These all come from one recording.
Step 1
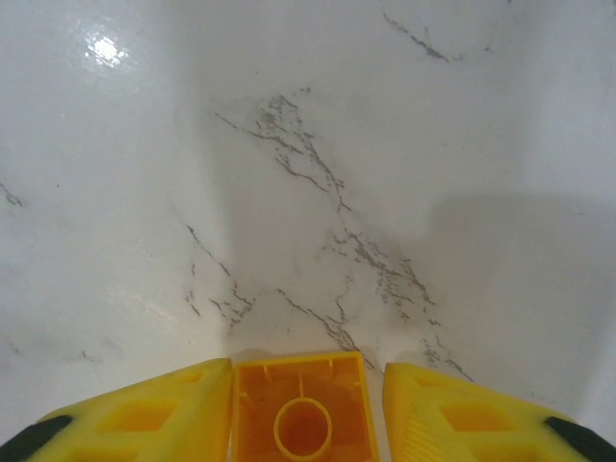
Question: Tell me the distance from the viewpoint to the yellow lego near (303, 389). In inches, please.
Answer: 3.9 inches

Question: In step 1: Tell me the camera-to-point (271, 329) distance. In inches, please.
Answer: 4.0 inches

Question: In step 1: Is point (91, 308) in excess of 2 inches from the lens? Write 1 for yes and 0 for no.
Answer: 1

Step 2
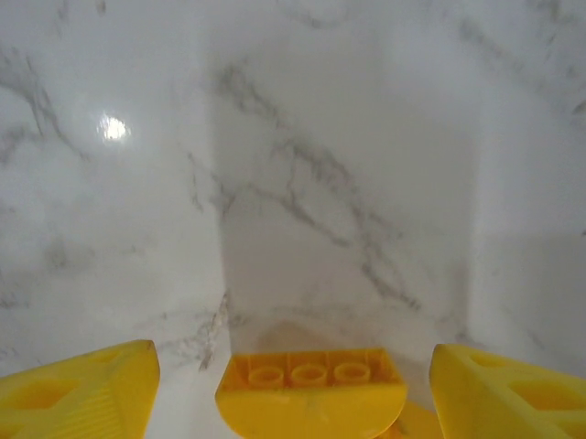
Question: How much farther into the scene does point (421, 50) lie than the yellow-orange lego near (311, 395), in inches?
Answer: 1.0 inches

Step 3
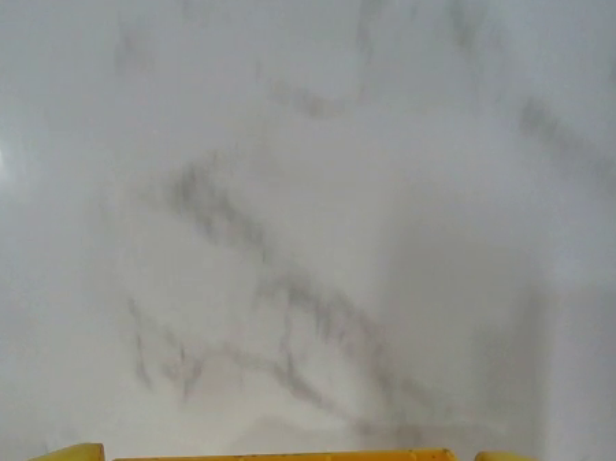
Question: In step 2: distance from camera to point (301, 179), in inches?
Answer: 5.8 inches

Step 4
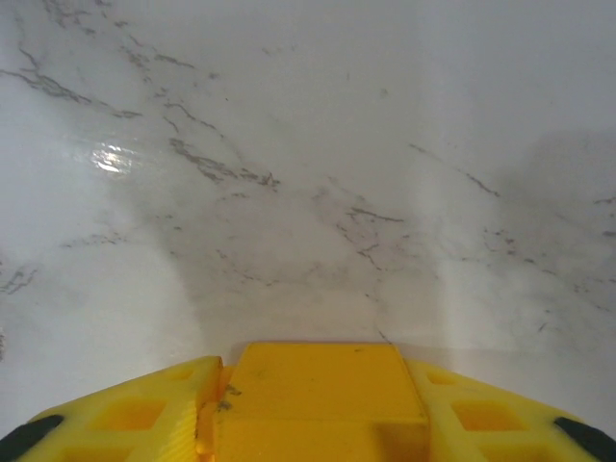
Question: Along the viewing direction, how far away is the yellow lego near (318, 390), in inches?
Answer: 3.1 inches

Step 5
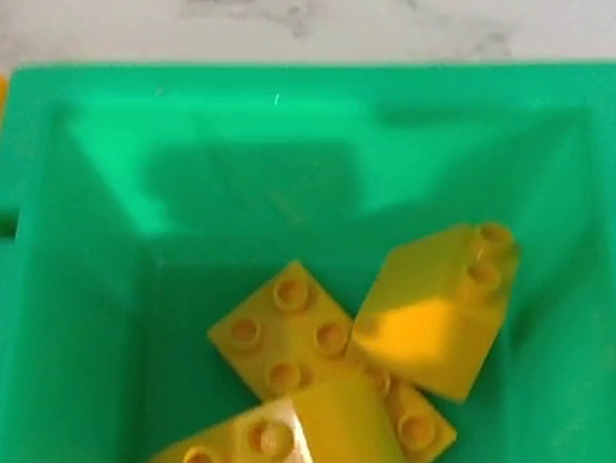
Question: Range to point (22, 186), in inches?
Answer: 5.0 inches

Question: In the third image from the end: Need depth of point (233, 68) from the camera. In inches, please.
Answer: 5.8 inches

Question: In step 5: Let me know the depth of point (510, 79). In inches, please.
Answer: 5.2 inches

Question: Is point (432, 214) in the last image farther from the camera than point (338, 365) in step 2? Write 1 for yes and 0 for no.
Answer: 1

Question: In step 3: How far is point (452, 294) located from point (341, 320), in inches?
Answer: 1.2 inches

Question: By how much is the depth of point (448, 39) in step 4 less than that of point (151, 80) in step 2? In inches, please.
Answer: 2.2 inches

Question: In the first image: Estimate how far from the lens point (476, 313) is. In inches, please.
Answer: 4.0 inches

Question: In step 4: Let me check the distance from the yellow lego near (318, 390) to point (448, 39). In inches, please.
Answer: 3.3 inches

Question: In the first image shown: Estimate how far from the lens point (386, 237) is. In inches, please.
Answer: 3.8 inches

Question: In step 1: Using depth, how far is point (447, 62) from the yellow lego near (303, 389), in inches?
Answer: 3.5 inches

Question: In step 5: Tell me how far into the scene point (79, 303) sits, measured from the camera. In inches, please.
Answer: 5.6 inches

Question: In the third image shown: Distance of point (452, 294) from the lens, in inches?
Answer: 5.9 inches

